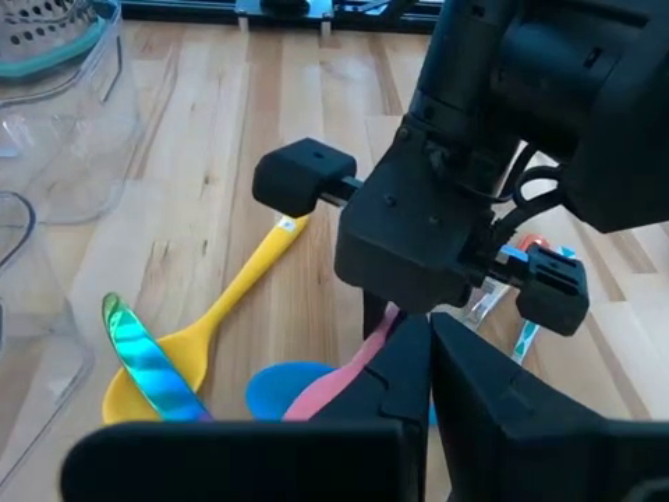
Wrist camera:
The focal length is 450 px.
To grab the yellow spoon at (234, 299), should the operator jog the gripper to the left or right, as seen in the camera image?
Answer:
left
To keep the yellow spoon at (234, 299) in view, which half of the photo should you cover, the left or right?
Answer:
right
